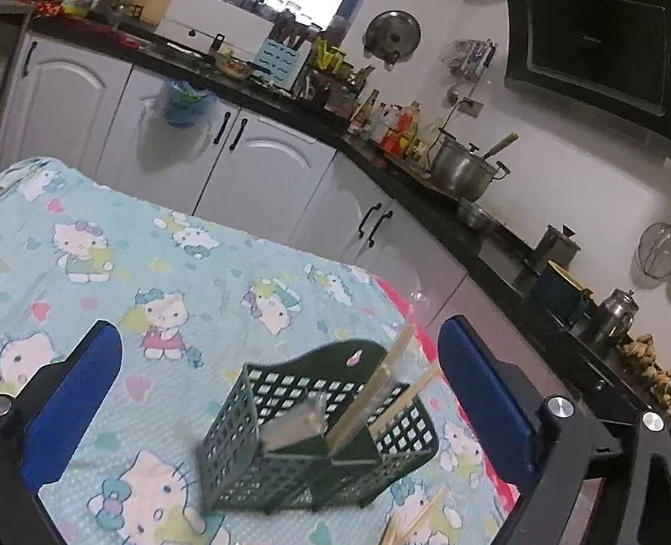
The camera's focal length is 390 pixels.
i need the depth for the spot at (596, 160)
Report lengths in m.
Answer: 1.111
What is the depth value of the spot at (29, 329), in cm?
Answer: 29.2
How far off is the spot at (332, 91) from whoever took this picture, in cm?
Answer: 174.7
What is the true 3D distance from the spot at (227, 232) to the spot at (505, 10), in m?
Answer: 1.854
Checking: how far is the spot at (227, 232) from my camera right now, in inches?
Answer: 27.4
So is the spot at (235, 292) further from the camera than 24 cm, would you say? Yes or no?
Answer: yes
